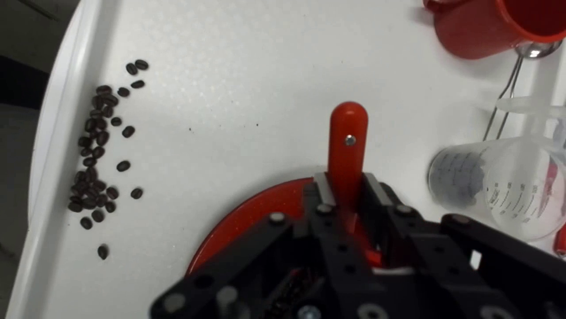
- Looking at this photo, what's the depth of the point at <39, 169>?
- 26.6 cm
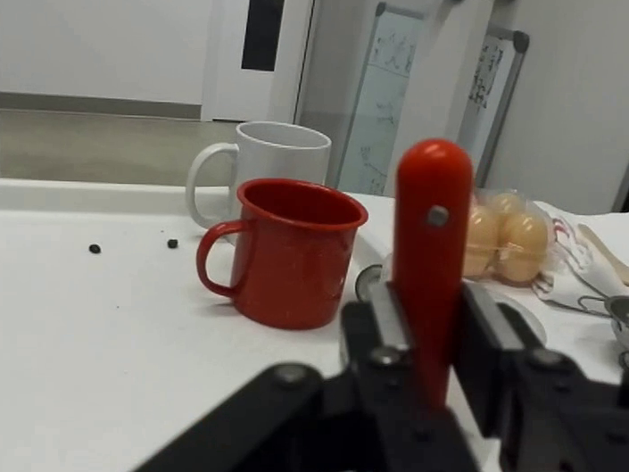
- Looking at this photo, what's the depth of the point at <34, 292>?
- 42.4 cm
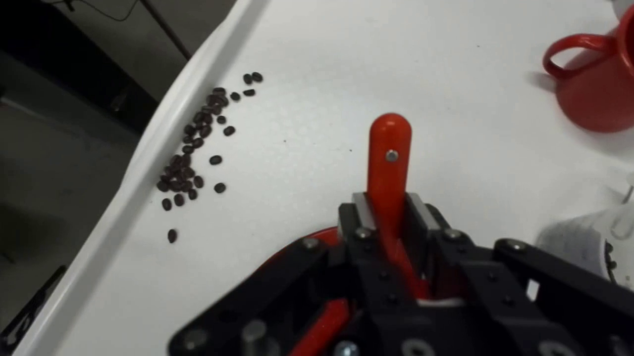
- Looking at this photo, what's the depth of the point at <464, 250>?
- 12.0 cm
